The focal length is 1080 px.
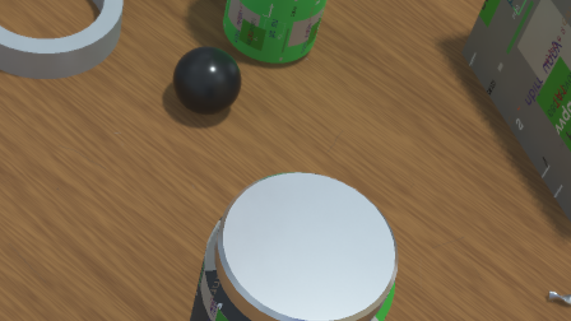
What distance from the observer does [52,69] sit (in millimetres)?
681

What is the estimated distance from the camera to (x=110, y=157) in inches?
25.97

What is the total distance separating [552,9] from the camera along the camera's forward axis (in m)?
0.662

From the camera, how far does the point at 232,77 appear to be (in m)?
0.668

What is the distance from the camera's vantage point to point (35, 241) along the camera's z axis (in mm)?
616

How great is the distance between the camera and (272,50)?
2.335 feet

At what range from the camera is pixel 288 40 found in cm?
70.6

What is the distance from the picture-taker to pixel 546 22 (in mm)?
671
